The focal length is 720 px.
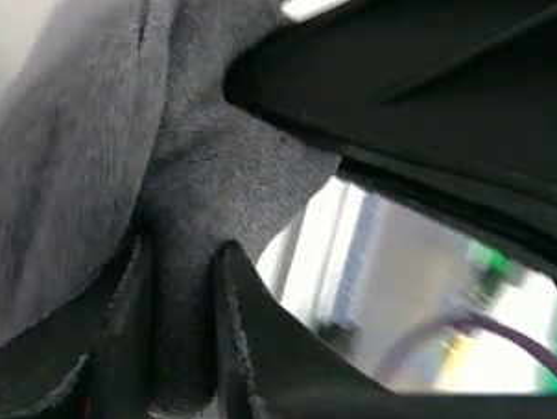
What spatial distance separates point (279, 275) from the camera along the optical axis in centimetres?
27.4

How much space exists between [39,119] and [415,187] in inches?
3.07

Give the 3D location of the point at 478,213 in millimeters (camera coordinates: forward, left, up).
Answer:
(150, -40, -1)

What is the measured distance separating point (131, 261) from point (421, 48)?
0.071 meters

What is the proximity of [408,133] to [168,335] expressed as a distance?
5.9cm

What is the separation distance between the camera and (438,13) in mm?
147

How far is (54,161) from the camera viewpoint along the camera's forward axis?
0.427ft

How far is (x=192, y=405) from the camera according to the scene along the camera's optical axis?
0.135m

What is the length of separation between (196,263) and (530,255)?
0.225 ft

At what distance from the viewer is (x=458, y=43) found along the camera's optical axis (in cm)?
14.4

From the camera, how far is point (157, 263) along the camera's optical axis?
0.137 meters

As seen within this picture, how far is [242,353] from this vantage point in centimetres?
8.8

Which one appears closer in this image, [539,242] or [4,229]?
[4,229]

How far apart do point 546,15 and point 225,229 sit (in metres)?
0.071

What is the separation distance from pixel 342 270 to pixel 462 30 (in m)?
0.200

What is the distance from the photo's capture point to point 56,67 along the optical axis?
128 millimetres

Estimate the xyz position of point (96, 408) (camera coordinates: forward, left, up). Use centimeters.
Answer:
(7.3, 1.8, -2.0)

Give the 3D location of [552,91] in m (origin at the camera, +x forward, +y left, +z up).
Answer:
(0.138, -0.051, 0.022)

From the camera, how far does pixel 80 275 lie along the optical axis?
0.137 meters
